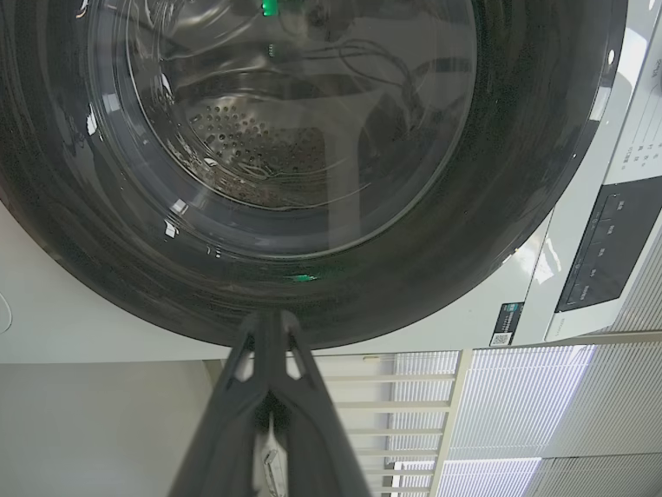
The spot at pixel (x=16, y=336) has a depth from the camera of 44.7 cm.
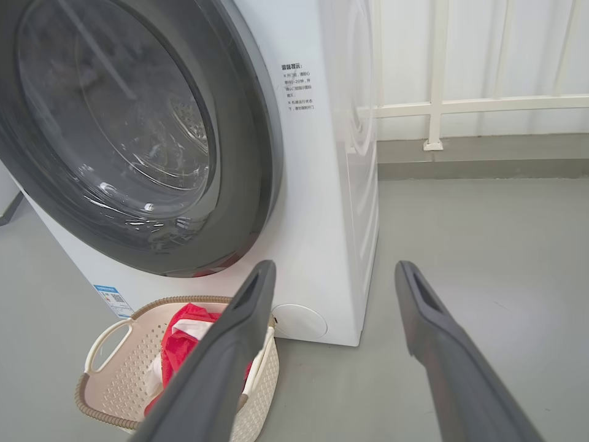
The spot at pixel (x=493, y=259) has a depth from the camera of 72.0 cm.
